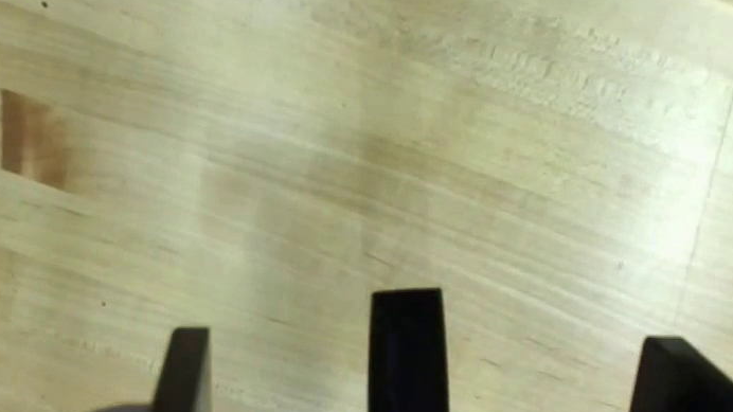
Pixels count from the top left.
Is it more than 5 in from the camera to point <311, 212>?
Yep.
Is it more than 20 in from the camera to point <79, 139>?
Nope.
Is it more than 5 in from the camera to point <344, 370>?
Yep.
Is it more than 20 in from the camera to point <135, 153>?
Nope.
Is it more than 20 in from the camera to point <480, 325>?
Nope.
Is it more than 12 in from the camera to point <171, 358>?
Nope.
